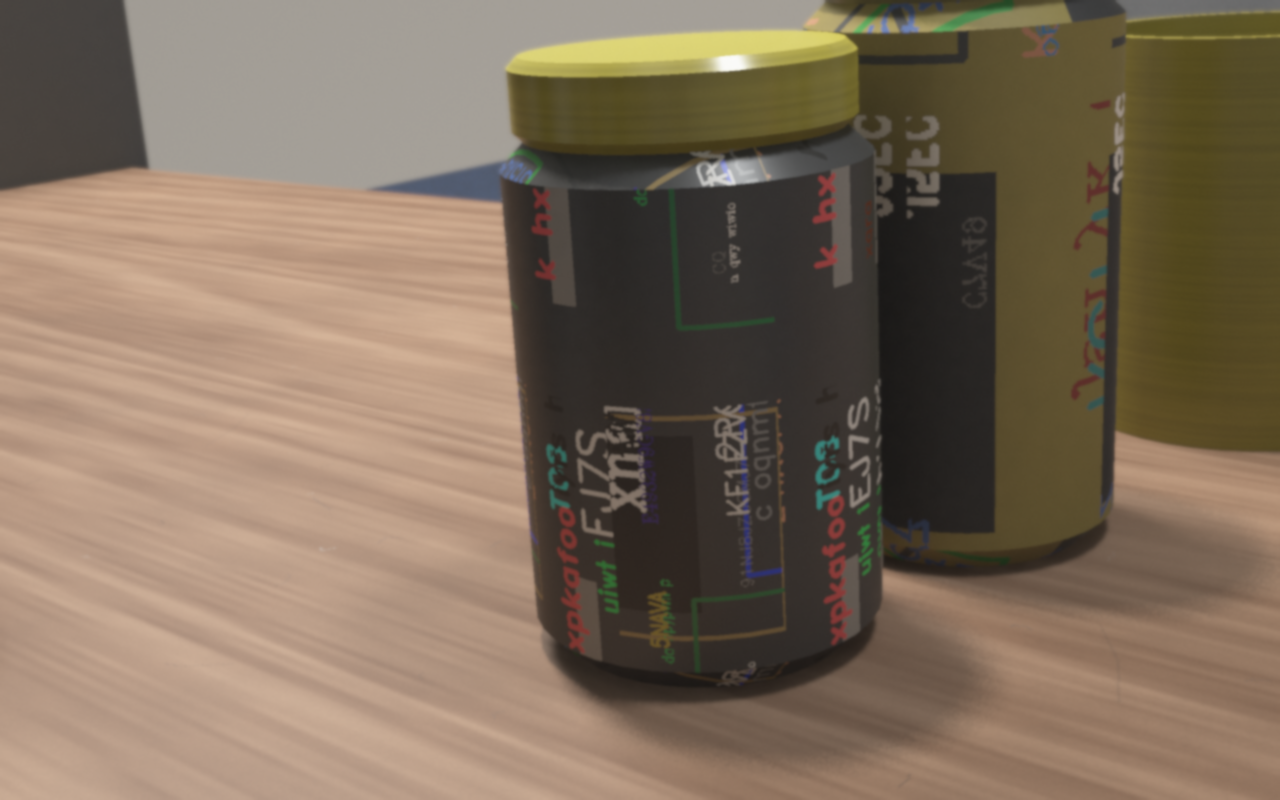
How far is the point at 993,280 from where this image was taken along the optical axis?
0.314 m

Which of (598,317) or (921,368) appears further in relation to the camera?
(921,368)

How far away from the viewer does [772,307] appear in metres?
0.269

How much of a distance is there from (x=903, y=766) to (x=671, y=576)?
0.051 metres

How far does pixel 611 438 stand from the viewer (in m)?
0.277

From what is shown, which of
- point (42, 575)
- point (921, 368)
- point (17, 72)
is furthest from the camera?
point (17, 72)

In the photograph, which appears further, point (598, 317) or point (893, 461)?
point (893, 461)

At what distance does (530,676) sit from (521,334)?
65 mm

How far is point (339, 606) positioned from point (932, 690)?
0.127 metres

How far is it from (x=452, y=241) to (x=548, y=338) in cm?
45.5

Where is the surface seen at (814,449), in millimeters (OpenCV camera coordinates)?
(30, 9, 280)

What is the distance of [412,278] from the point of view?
653mm

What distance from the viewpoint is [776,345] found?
27.1cm

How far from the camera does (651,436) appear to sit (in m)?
0.274

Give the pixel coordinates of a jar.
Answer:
(696,350)

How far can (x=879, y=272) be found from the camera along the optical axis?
1.055 ft

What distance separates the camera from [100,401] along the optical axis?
0.503 m

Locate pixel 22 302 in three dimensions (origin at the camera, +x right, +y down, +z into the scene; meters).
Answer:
(-0.251, -0.040, 0.654)
